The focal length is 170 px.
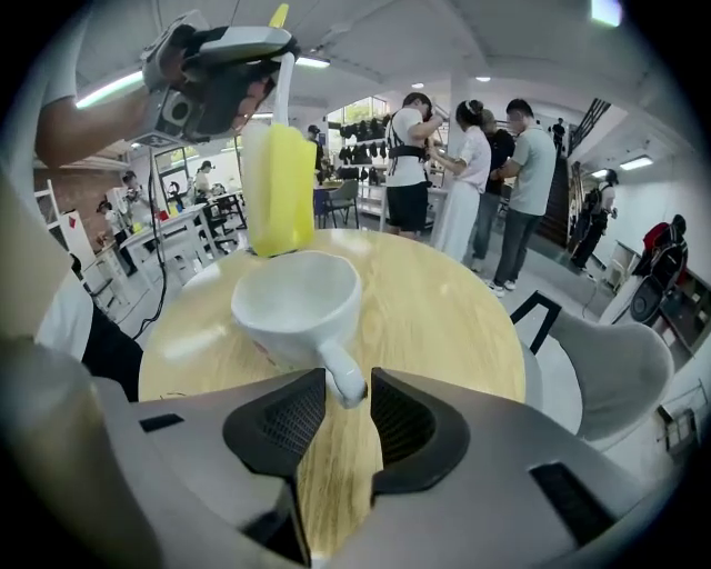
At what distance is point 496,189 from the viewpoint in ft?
3.937

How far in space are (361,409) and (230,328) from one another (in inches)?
7.60

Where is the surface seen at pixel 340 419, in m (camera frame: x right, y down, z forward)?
(-0.011, 0.115, 0.122)

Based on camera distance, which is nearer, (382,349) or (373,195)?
(382,349)

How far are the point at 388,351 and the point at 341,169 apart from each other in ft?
12.941

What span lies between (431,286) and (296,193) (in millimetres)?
253

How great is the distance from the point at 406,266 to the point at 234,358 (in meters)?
0.317

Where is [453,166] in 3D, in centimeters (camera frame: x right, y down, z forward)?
(72.0, -86.1, 94.9)

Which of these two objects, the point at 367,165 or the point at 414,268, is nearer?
the point at 414,268

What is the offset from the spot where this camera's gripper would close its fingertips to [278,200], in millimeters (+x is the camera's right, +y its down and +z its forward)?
(-37, -103, -19)

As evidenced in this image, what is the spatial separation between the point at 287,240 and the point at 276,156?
0.052m

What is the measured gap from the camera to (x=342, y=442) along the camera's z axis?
0.106m

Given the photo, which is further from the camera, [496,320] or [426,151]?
[426,151]

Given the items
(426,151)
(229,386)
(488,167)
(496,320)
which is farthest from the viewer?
(426,151)

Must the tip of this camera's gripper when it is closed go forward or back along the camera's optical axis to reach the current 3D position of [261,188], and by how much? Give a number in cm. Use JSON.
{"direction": "back", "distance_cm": 2.3}

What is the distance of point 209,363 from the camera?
150mm

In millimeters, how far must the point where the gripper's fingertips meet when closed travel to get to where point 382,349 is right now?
85

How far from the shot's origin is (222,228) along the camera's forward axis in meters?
2.534

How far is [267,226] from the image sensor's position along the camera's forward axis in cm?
9.2

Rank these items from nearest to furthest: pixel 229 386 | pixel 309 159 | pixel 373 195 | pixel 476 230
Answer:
pixel 309 159 → pixel 229 386 → pixel 476 230 → pixel 373 195

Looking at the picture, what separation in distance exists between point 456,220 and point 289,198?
1.402 m

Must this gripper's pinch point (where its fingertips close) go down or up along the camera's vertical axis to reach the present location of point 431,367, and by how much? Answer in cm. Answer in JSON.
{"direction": "down", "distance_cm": 3.3}

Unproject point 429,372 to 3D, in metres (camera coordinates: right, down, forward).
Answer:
(0.079, 0.090, 0.154)

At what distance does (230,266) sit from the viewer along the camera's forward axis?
1.069 ft

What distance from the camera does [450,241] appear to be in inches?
48.78

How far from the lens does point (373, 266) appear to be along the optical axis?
0.327 meters

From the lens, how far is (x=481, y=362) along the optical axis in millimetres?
156
